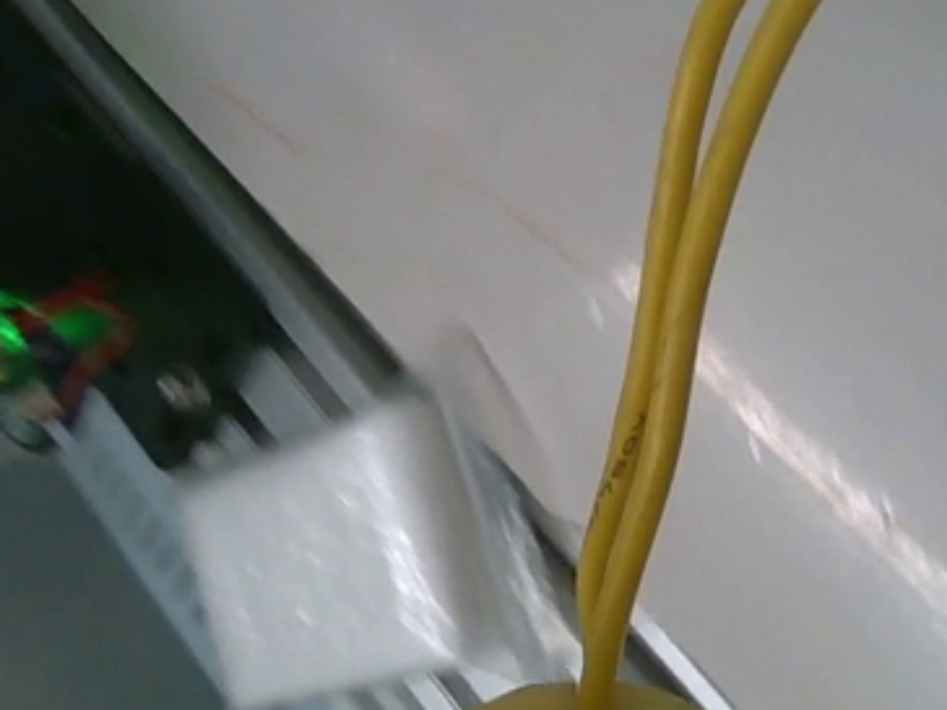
Is the blurred white block at (x=329, y=557) over 3 cm wide?
Options: Yes | No
Yes
For the blurred white block at (x=329, y=557) to end up horizontally centred in the image, which way sideways does it need to move?
Options: left | right
right
